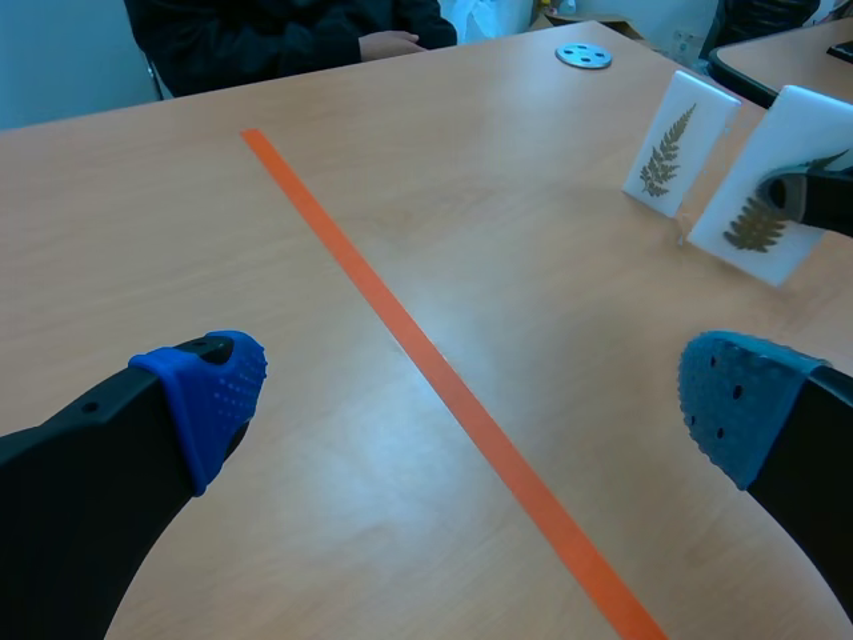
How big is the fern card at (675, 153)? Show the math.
Real size ≈ 11.2 cm
Edge pixels: (649, 206), (709, 85)
Size in the image = √((709 − 649)² + (206 − 85)²) = 135 px
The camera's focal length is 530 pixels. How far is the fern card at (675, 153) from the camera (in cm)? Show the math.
Distance from the camera = focal length × real size ÷ size in the image = 530 × 11.2 ÷ 135 = 44.0 cm
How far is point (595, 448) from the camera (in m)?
0.323
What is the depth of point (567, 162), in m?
0.530
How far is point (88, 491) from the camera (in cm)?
7.0
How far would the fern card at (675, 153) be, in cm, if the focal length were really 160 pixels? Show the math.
Distance from the camera = focal length × real size ÷ size in the image = 160 × 11.2 ÷ 135 = 13.3 cm
